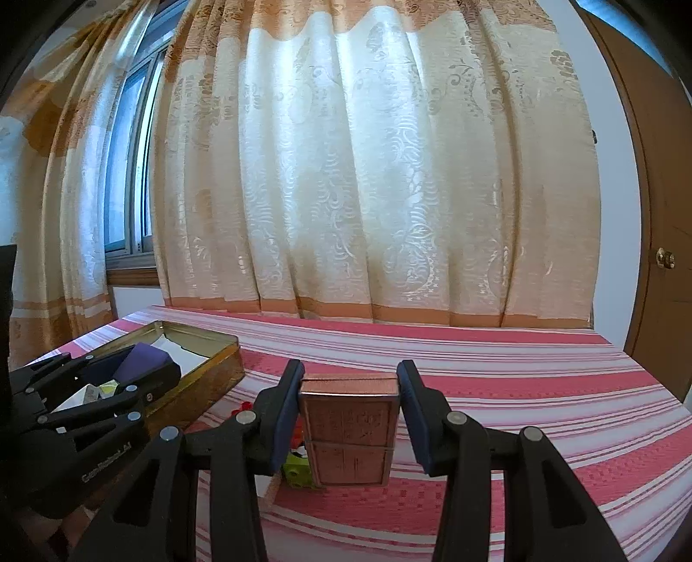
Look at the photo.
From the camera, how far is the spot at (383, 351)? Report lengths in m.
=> Approximately 0.40 m.
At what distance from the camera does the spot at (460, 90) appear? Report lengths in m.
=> 0.35 m.
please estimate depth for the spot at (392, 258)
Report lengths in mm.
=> That's 484 mm.
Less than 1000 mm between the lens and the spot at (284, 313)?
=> yes
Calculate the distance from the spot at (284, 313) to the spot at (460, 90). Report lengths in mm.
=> approx 584 mm
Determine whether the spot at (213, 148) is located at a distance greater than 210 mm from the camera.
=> yes
